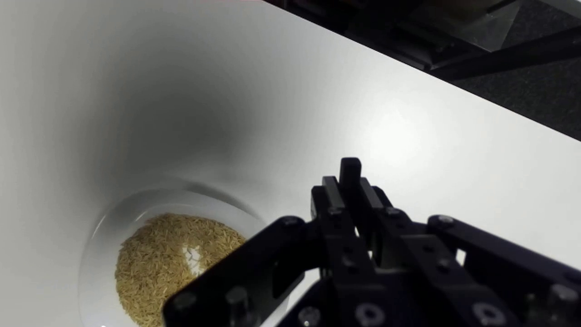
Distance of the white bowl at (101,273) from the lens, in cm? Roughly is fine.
33 centimeters

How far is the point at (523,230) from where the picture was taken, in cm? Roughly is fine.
37 centimeters

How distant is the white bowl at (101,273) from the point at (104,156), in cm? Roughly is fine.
13 centimeters

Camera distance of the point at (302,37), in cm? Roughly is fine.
33 centimeters

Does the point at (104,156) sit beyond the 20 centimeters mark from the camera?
yes

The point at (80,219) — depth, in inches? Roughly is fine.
14 inches

